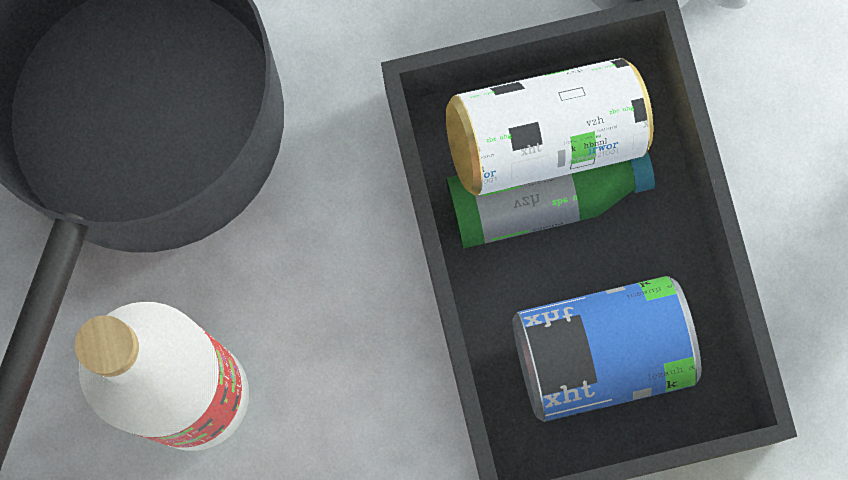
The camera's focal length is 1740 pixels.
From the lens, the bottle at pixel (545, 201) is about 1.15 m away.
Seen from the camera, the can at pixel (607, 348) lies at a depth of 1.11 m.
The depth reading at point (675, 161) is 1.20 m.
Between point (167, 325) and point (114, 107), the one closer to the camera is point (167, 325).
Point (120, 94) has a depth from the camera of 1.22 m.
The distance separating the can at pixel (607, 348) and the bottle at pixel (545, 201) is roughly 0.11 m.
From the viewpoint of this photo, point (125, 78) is 1.22 m away.
